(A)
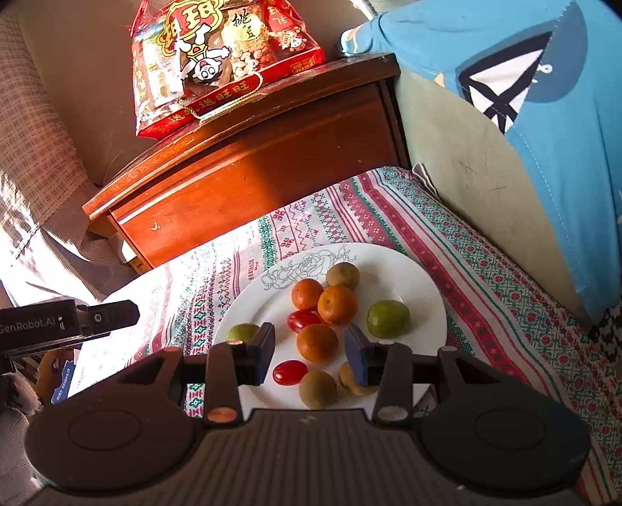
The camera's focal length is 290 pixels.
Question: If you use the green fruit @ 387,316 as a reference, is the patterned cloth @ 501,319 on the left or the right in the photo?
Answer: Right.

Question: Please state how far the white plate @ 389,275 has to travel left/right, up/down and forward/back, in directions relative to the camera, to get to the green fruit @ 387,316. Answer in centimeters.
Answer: Left 1.7 cm, down 2.7 cm, back 5.5 cm.

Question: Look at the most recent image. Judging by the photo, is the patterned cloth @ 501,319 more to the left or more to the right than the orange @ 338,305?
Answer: Right.

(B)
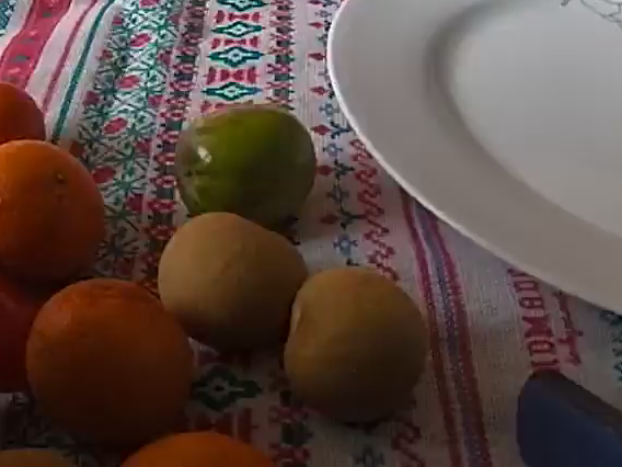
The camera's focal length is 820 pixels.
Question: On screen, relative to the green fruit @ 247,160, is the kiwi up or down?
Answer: Down.

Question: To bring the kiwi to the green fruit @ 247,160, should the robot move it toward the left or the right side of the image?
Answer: Left.

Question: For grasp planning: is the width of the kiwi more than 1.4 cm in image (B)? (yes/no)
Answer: Yes.

